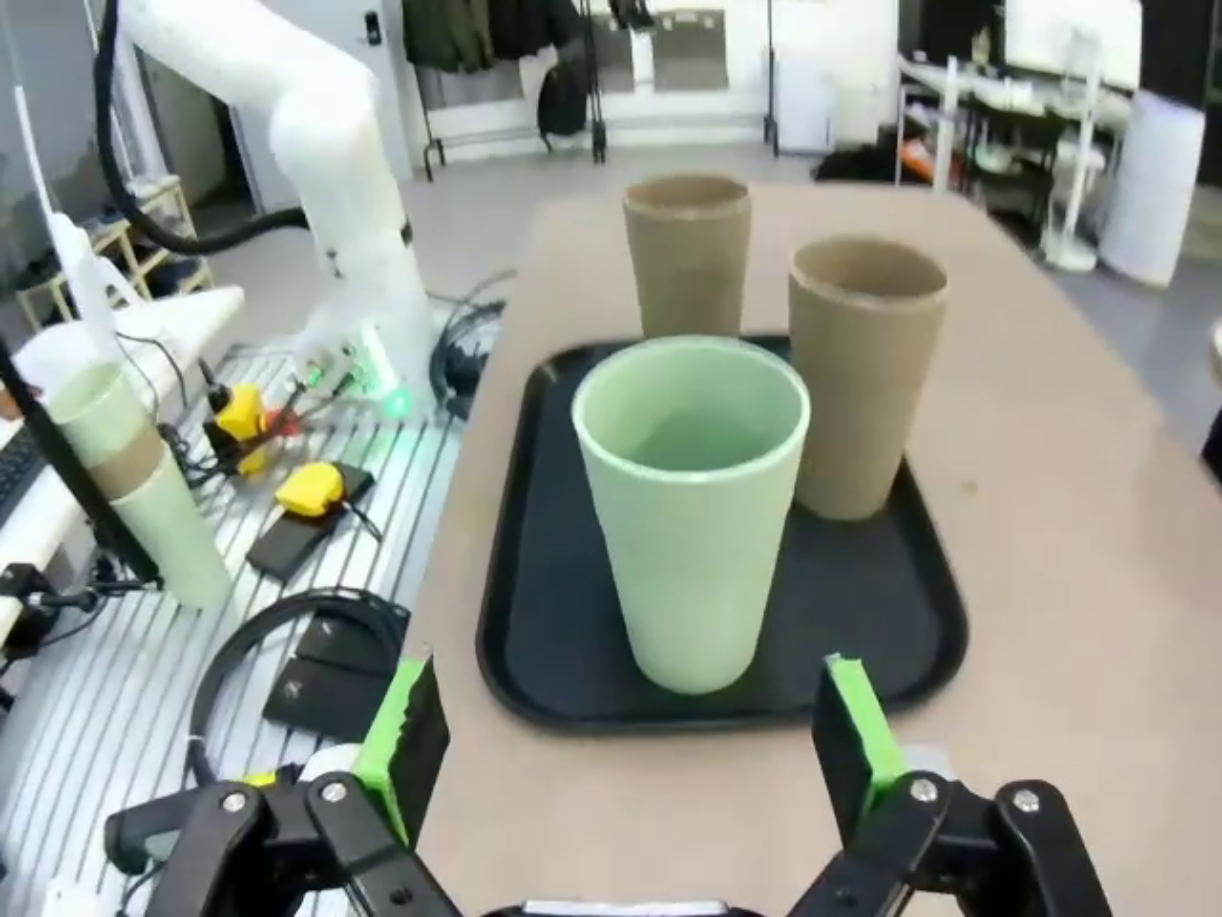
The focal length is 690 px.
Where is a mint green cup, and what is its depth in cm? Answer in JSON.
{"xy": [692, 505], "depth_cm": 22.9}
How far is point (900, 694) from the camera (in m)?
0.320
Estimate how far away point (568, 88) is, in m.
3.356
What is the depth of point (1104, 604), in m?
0.343
